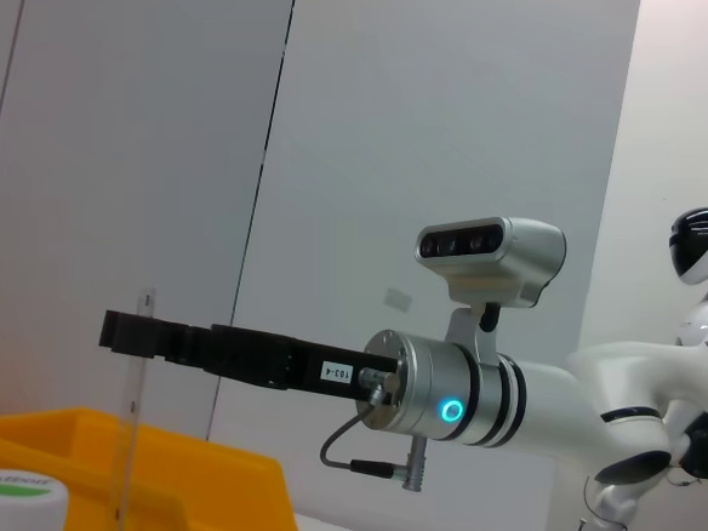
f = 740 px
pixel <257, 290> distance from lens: 87.5 centimetres
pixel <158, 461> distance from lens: 56.6 centimetres
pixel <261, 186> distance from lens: 88.6 centimetres
